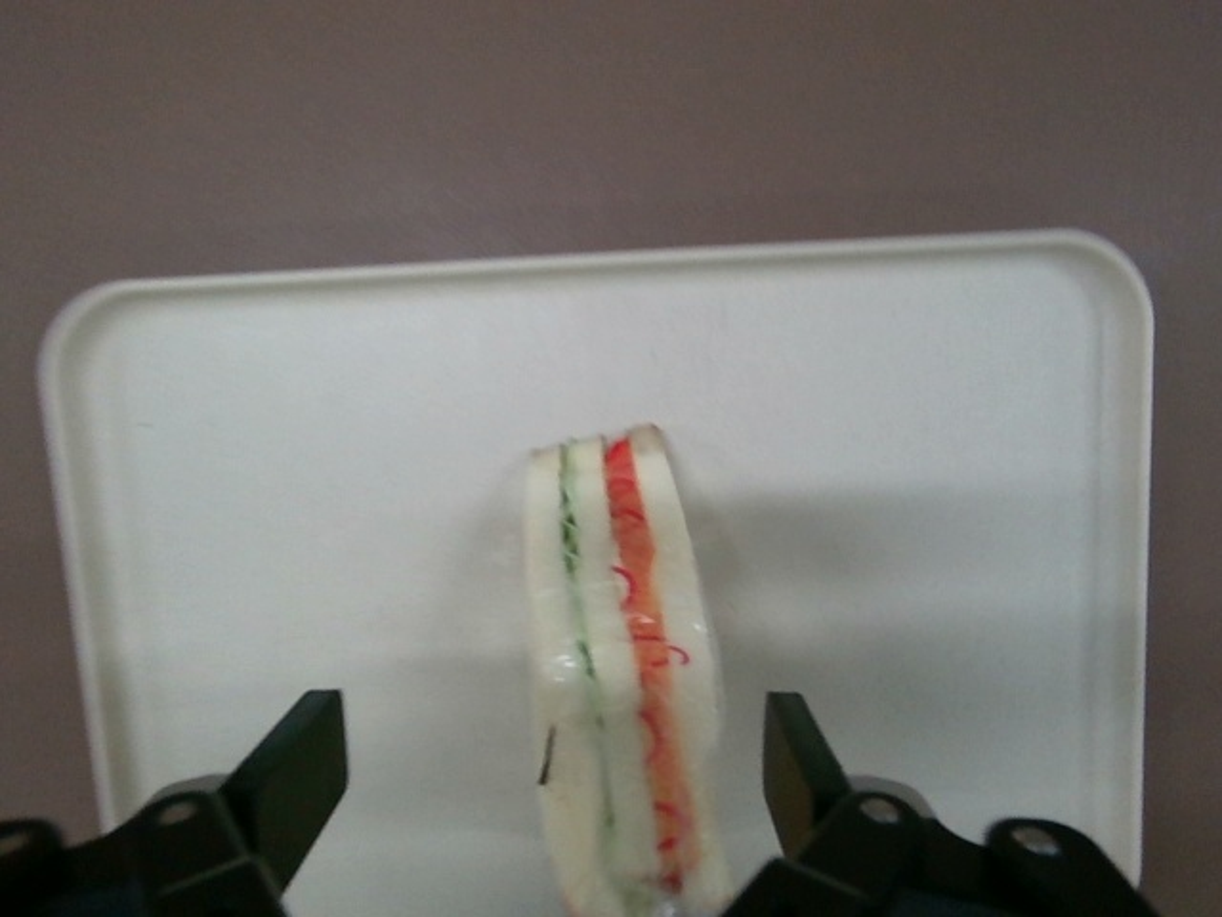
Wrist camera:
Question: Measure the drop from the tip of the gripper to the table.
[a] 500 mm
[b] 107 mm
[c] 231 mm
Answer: b

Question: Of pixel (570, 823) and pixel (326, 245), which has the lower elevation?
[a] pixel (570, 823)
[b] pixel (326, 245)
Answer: b

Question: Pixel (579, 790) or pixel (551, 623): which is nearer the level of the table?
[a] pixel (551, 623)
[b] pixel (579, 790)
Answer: a

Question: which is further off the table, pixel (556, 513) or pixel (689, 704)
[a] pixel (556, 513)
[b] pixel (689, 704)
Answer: b

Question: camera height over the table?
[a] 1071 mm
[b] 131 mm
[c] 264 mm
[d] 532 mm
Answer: c

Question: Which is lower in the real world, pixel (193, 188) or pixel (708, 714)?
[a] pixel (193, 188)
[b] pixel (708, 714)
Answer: a

